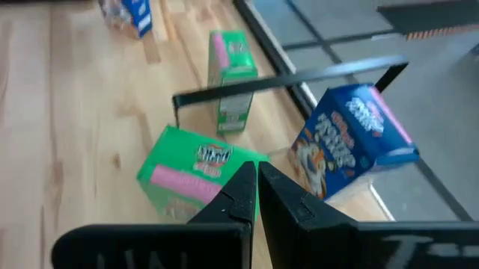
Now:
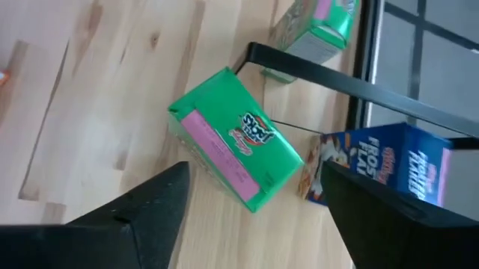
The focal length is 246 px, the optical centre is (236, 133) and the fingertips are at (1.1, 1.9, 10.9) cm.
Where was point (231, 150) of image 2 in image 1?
[204, 179]
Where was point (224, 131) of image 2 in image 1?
[189, 169]
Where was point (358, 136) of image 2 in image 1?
[311, 123]
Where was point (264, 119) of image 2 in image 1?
[218, 143]
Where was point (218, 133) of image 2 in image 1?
[185, 172]
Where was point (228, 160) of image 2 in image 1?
[204, 189]
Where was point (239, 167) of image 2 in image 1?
[216, 189]
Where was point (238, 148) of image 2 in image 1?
[208, 175]
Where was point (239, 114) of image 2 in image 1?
[195, 150]
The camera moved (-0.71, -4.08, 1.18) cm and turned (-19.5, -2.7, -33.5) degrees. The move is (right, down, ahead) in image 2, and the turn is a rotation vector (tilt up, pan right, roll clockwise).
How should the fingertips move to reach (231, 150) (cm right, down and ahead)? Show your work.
In image 1: (204, 179)
Lens distortion: small
Without the rotation = (204, 179) rotated by (19.5, 2.7, 33.5) degrees = (219, 77)
Parallax in y = 77 - 150 = -73 px
Pixels from centre = 77 - 133 = -56 px
Depth = (focal length · move down - pixels from centre · move ahead) / parallax = (246 · (-4.08) - (-56) · 1.18) / (-73) = (-1003.68 - (-66.08)) / (-73) = -937.6 / (-73) = 12.8 cm
Right of the camera = (x - centre x) · depth / focal length = (231 - 236) · 12.8 / 246 = -0.3 cm
Down from the camera = (y - centre y) · depth / focal length = (150 - 133) · 12.8 / 246 = 0.9 cm
Offset = (right, down, depth) - fingertips = (-0.3, 0.9, 12.8) - (1.1, 1.9, 10.9) = (-1.4, -1.0, 1.9) cm
If I closed now, would that point be between the fingertips? no
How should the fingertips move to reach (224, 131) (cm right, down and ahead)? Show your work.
In image 1: (189, 169)
Lens distortion: small
Without the rotation = (189, 169) rotated by (19.5, 2.7, 33.5) degrees = (211, 60)
Parallax in y = 60 - 131 = -71 px
Pixels from centre = 60 - 133 = -73 px
Depth = (focal length · move down - pixels from centre · move ahead) / parallax = (246 · (-4.08) - (-73) · 1.18) / (-71) = (-1003.68 - (-86.14)) / (-71) = -917.54 / (-71) = 12.9 cm
Right of the camera = (x - centre x) · depth / focal length = (224 - 236) · 12.9 / 246 = -0.6 cm
Down from the camera = (y - centre y) · depth / focal length = (131 - 133) · 12.9 / 246 = -0.1 cm
Offset = (right, down, depth) - fingertips = (-0.6, -0.1, 12.9) - (1.1, 1.9, 10.9) = (-1.7, -2.0, 2.0) cm
If I closed now, would that point be between the fingertips? no
